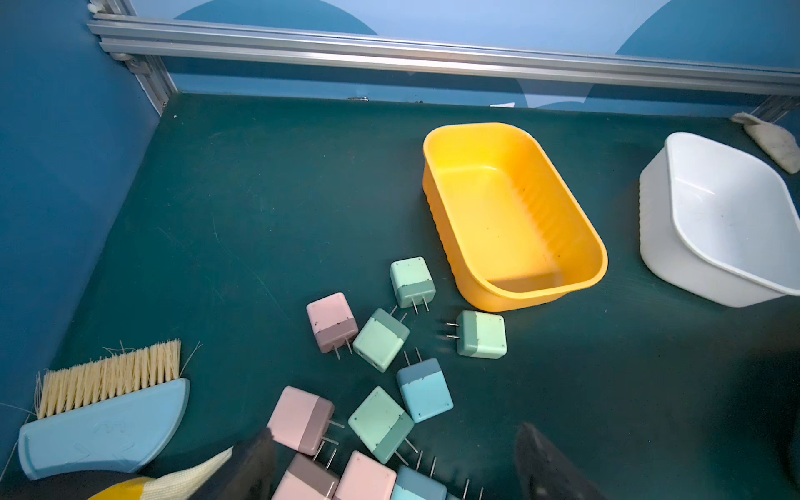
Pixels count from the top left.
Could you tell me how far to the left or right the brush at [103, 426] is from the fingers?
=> Should be 24.1 centimetres to the left.
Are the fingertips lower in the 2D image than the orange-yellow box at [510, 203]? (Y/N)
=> Y.
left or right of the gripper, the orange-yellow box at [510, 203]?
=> Pretty sure it's right.
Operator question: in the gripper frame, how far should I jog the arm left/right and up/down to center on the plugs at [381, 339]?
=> Move the gripper 1.3 centimetres to the left and 9.3 centimetres down.
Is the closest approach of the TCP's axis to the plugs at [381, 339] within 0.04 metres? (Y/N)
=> N.
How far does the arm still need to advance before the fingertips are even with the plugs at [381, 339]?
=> Something like 14.6 centimetres.
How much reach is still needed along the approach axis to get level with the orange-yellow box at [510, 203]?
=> 32.1 centimetres from the fingertips.
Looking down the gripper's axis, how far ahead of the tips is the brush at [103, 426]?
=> 8.7 centimetres.
